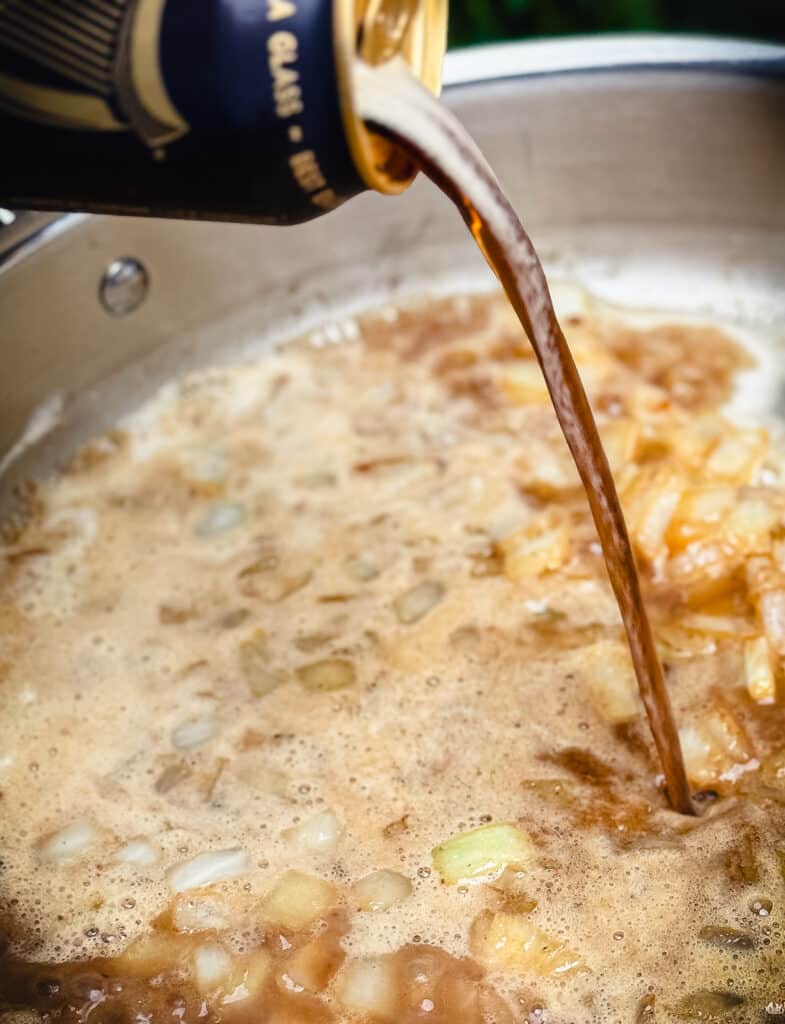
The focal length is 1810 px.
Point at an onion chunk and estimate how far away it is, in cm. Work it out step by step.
Location: (482, 853)
Endpoints: (434, 864), (530, 841)
Span in pixels = √((530 - 434)² + (864 - 841)²) = 99 px
Physical span ≈ 1.7 cm
Depth = focal length × physical span / span in pixels = 1810 × 1.7 / 99 = 31.1 cm
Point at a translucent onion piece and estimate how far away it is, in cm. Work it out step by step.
Location: (520, 946)
Endpoints: (472, 930), (583, 968)
Span in pixels = √((583 - 472)² + (968 - 930)²) = 117 px
Physical span ≈ 1.9 cm
Depth = focal length × physical span / span in pixels = 1810 × 1.9 / 117 = 29.4 cm
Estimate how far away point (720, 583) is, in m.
0.35
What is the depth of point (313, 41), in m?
0.25
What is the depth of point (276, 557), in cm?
37.4
